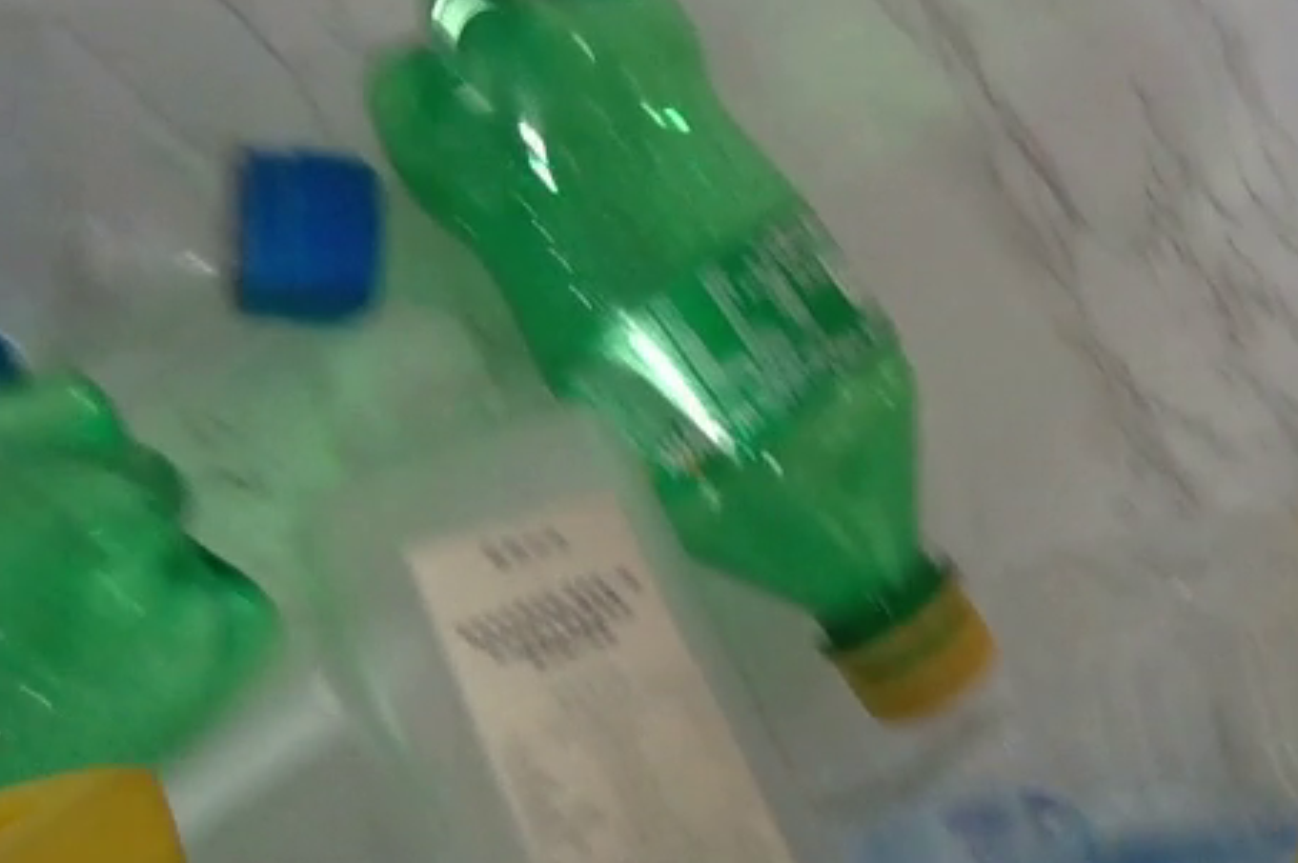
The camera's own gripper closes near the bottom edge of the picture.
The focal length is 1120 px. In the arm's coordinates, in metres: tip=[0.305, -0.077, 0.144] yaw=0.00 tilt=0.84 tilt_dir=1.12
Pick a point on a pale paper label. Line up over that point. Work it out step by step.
Pale paper label: pixel (587, 775)
Going straight down, the gripper lands at: (536, 793)
Gap right in the image: about 0.007 m
Gap up in the image: about 0.002 m
Image right, in the arm's axes = (cos(yaw), sin(yaw)) = (cos(0.00), sin(0.00)) = (1.000, 0.000)
Image up, in the arm's axes = (-sin(yaw), cos(yaw)) = (0.000, 1.000)
Move = gap right * image right + gap up * image up = 0.007 * (1.000, 0.000) + 0.002 * (0.000, 1.000) = (0.007, 0.002) m
Target = tip + move = (0.305, -0.077) + (0.007, 0.002) = (0.312, -0.075) m
Length of the move = sqrt(0.007^2 + 0.002^2) = 0.007 m
Lined up before moving (within 0.02 m)? 0.007 < 0.02, so yes
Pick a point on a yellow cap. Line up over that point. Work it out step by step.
Yellow cap: pixel (913, 647)
Going straight down, the gripper lands at: (536, 793)
Gap right in the image: about 0.080 m
Gap up in the image: about 0.025 m
Image right, in the arm's axes = (cos(yaw), sin(yaw)) = (cos(0.00), sin(0.00)) = (1.000, 0.000)
Image up, in the arm's axes = (-sin(yaw), cos(yaw)) = (0.000, 1.000)
Move = gap right * image right + gap up * image up = 0.080 * (1.000, 0.000) + 0.025 * (0.000, 1.000) = (0.080, 0.025) m
Target = tip + move = (0.305, -0.077) + (0.080, 0.025) = (0.385, -0.052) m
Length of the move = sqrt(0.080^2 + 0.025^2) = 0.084 m
Lined up before moving (within 0.02 m)? 0.084 >= 0.02, so no
